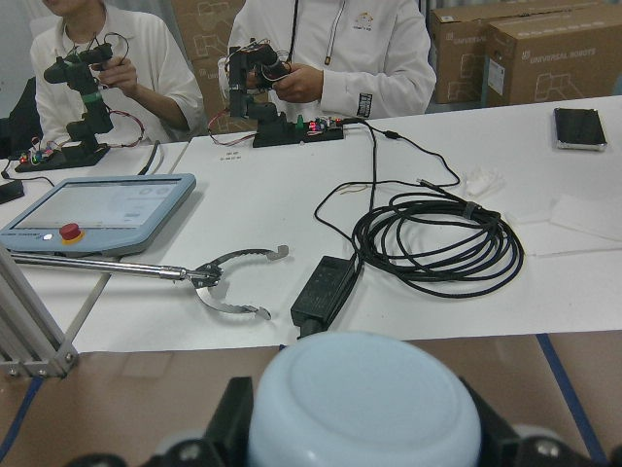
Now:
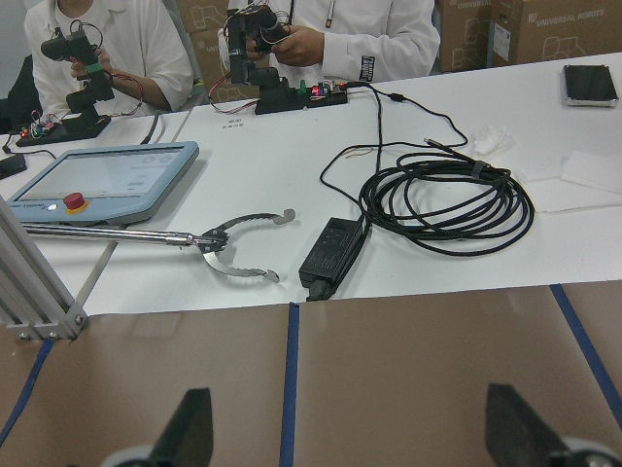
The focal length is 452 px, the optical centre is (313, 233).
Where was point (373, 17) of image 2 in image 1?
[371, 56]
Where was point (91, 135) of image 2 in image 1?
[90, 163]
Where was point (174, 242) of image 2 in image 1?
[167, 276]
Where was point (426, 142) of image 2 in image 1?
[418, 182]
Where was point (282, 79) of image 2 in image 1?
[280, 113]
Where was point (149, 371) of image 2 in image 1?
[137, 412]
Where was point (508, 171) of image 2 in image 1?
[499, 214]
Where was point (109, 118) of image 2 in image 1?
[108, 147]
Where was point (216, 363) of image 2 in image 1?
[204, 406]
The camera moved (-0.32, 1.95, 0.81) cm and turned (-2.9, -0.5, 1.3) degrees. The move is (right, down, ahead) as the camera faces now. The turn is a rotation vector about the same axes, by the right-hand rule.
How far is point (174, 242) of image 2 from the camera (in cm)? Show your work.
Same point in image 1: (167, 276)
Lens distortion: small
With the camera's turn undone = (167, 276) rotated by (2.9, 0.5, -1.3) degrees = (173, 256)
Shift in y = 256 − 242 = 14 px
Pixels from centre = 256 − 233 = 23 px
Depth = (focal length × move down − pixels from centre × move ahead) ÷ shift = (452 × 1.95 − 23 × 0.81) ÷ 14 = (881.4 − 18.63) ÷ 14 = 862.77 ÷ 14 = 61.6 cm
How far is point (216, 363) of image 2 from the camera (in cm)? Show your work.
Same point in image 1: (204, 406)
Lens distortion: small
With the camera's turn undone = (204, 406) rotated by (2.9, 0.5, -1.3) degrees = (214, 382)
Shift in y = 382 − 363 = 19 px
Pixels from centre = 382 − 233 = 149 px
Depth = (focal length × move down − pixels from centre × move ahead) ÷ shift = (452 × 1.95 − 149 × 0.81) ÷ 19 = (881.4 − 120.69) ÷ 19 = 760.71 ÷ 19 = 40.0 cm
